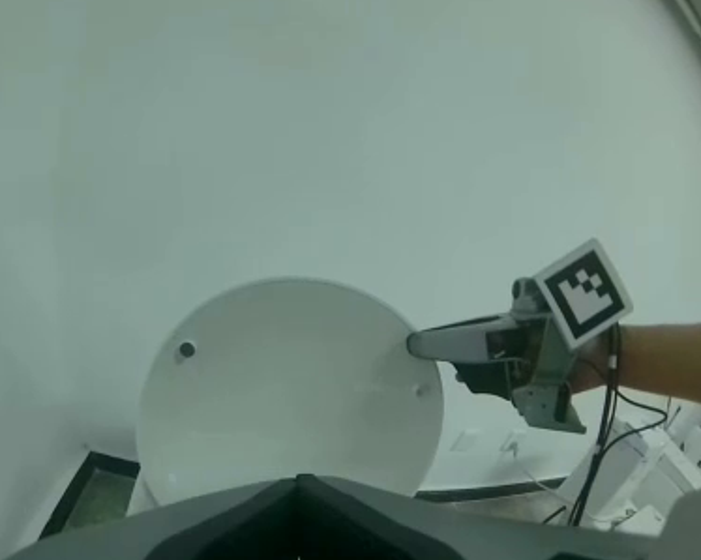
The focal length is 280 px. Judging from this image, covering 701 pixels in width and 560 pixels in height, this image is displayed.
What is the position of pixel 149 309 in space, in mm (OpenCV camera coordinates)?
(-422, 47, 501)

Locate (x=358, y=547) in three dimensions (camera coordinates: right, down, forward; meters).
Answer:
(0.007, 0.076, 0.059)

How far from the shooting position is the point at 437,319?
646mm

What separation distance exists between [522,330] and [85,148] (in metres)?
0.753

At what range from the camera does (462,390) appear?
70.5cm

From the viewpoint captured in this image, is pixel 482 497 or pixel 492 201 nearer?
pixel 492 201

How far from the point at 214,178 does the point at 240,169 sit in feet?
0.171

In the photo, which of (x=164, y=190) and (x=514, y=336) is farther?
(x=164, y=190)

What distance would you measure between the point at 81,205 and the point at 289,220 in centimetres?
43.8

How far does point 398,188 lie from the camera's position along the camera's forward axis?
0.568 metres

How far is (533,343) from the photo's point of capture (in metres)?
0.232

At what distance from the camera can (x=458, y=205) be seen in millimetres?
601

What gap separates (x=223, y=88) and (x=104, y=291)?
47.7 centimetres

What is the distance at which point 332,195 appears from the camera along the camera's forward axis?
54.5 cm

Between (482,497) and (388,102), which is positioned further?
(482,497)

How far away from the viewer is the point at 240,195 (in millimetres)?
508

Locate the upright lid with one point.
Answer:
[289,392]

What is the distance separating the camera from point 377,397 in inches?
10.39
